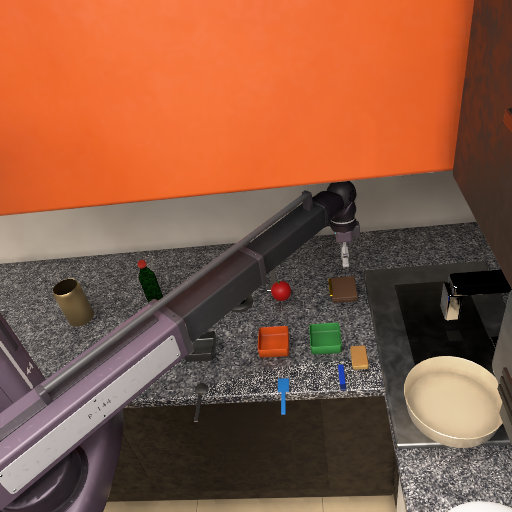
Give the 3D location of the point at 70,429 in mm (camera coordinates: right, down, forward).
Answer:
(-307, 287, 810)

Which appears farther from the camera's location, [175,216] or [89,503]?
[175,216]

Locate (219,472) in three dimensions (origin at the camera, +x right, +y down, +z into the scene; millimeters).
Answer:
(-149, 884, 1999)

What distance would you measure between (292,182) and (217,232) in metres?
1.054

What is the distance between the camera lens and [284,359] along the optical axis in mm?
1585

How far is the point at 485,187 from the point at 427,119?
0.208 meters

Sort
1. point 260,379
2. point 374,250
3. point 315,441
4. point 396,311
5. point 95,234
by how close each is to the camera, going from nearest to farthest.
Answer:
point 260,379 < point 396,311 < point 315,441 < point 374,250 < point 95,234

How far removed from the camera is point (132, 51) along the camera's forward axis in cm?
88.6

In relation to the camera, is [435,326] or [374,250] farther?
[374,250]

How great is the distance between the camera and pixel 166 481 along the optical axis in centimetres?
206.9

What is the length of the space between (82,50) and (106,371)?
57.6 cm

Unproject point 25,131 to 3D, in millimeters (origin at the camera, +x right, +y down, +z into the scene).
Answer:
(-469, -253, 996)

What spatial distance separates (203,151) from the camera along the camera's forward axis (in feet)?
3.307

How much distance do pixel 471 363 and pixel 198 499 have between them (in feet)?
4.590

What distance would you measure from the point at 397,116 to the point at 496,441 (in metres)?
0.887

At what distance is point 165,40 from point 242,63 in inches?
5.58

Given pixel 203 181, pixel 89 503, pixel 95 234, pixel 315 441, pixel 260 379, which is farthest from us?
pixel 95 234

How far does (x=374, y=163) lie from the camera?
100.9 centimetres

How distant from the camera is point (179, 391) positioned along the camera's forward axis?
5.076 ft

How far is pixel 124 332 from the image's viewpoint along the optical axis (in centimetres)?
87.3

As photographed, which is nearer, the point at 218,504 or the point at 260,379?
the point at 260,379

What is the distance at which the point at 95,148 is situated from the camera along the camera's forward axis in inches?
39.92

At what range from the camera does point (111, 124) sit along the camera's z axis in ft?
3.210
